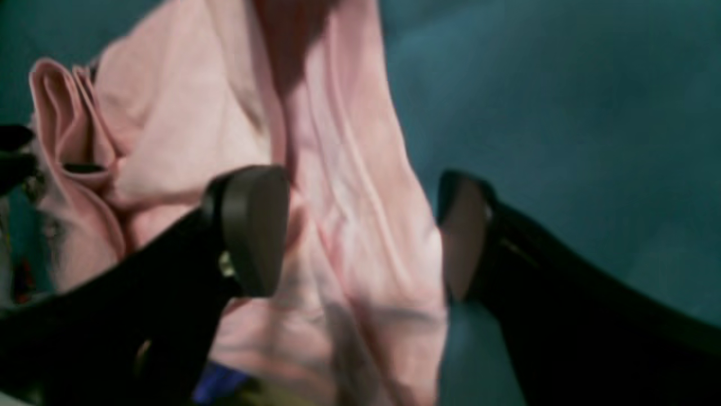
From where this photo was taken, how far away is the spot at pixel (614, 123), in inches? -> Roughly 3.4 inches.
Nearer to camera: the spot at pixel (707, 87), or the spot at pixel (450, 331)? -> Should be the spot at pixel (707, 87).
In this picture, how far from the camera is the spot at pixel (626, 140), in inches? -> Somewhere near 3.4 inches.
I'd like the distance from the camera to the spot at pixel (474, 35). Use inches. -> About 3.9 inches.
